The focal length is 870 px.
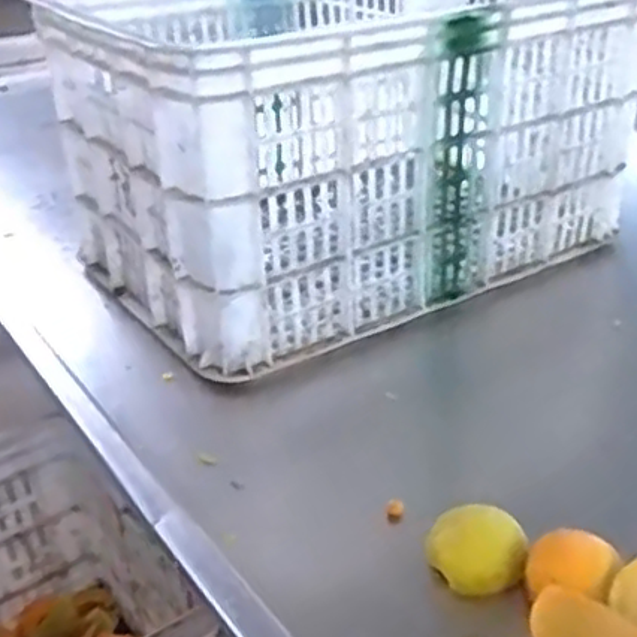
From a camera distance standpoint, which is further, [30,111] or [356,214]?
[30,111]

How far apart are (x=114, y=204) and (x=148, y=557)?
0.334 metres

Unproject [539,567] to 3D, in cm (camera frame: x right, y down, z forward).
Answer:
(12.8, 14.4, 49.8)

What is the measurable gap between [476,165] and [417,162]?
71mm

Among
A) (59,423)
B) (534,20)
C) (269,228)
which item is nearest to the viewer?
(269,228)

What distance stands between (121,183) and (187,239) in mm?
141

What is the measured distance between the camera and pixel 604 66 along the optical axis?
821mm

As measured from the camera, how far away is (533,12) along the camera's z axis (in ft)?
2.395

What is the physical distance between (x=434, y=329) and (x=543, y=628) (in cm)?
38.5

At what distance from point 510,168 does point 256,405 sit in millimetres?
324

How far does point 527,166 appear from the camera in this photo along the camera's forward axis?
2.687 ft

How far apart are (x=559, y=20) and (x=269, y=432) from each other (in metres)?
0.440

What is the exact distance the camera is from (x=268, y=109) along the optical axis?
2.056 feet

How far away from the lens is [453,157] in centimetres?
75.8

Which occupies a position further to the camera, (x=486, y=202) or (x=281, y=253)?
(x=486, y=202)

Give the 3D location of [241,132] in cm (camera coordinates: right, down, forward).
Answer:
(-5.5, -13.3, 62.3)

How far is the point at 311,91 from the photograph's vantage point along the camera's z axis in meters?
0.645

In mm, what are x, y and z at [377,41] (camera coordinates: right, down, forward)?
(45, -210, 657)

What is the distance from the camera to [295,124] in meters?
0.649

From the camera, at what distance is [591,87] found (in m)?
0.825

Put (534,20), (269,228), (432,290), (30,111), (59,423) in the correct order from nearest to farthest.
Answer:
(269,228)
(534,20)
(432,290)
(59,423)
(30,111)

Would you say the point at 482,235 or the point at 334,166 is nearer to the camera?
the point at 334,166

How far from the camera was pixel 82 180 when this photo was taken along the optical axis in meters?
0.865
